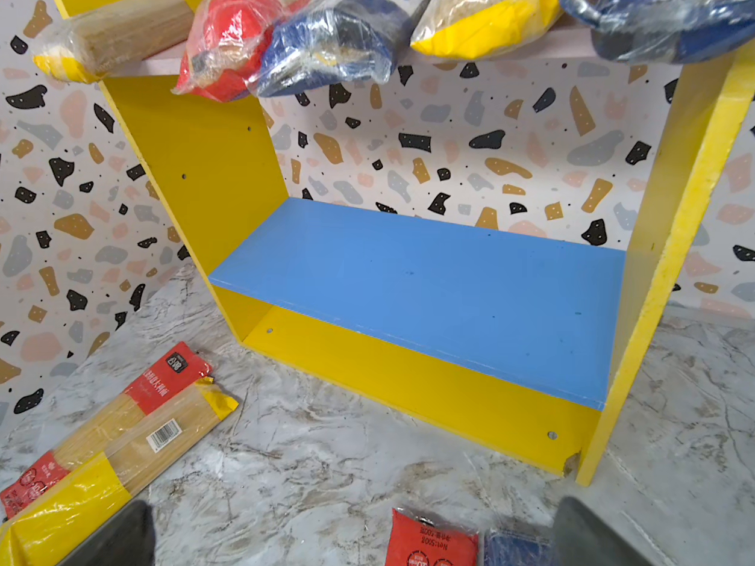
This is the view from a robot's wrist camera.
<question>From the camera's point of view, which way should the gripper move to reach the yellow-ended pack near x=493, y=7, left or right?
[A] right
[B] left</question>
<answer>A</answer>
<question>Once the photo is flipped left to right, which side of the frame holds the yellow-ended pack, right or left?
[A] right
[B] left</question>
<answer>B</answer>
